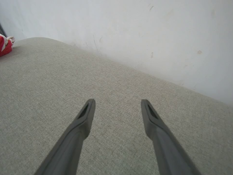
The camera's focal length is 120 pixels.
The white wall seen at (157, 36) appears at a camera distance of 344 mm.
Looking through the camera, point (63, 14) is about 548 mm away.
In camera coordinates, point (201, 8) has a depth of 250 mm.
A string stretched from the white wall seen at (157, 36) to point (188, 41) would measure 82 mm.
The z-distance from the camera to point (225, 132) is 174 mm.
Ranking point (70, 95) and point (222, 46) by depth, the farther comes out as point (222, 46).
